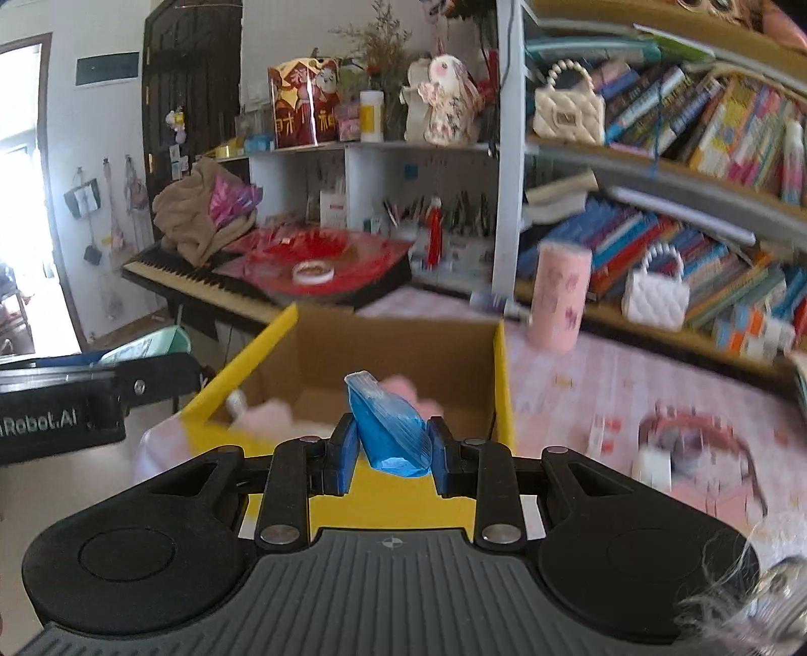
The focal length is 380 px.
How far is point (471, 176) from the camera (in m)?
0.90
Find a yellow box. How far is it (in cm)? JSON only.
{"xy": [301, 361], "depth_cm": 45.5}
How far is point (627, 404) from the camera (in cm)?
43.4
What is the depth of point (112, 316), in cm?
203.1
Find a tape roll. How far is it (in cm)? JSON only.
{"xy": [312, 272], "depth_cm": 70.3}
